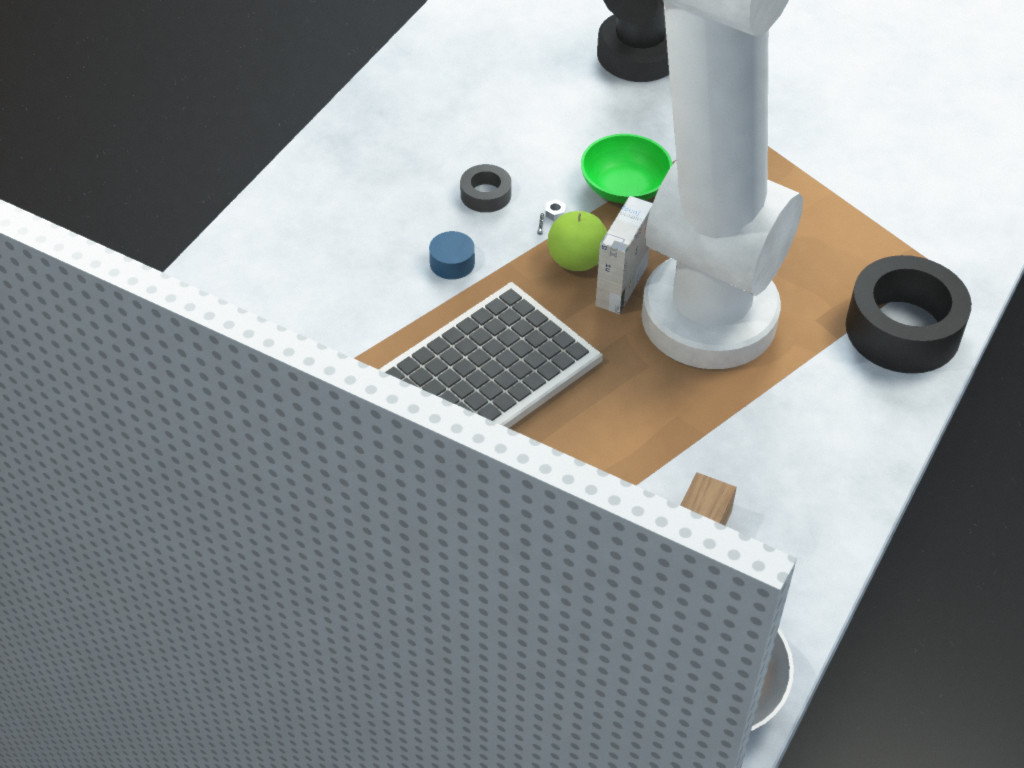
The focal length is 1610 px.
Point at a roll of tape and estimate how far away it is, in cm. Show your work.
Position in the image: (919, 291)
Edge pixels: (851, 297), (963, 331)
Size in pixels = √((963 − 851)² + (331 − 297)²) = 117 px
Actual size ≈ 11.0 cm
Distance = focal length × actual size / size in pixels = 1610 × 11.0 / 117 = 151.4 cm
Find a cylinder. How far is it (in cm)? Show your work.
Position in the image: (452, 255)
Edge pixels: (452, 231), (452, 279)
Size in pixels = 279 − 231 = 48 px
Actual size ≈ 5.1 cm
Distance = focal length × actual size / size in pixels = 1610 × 5.1 / 48 = 171.1 cm
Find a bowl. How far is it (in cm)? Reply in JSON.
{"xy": [625, 167], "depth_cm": 174.0}
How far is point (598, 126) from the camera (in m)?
1.79
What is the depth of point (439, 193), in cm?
171.7
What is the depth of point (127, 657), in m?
1.26
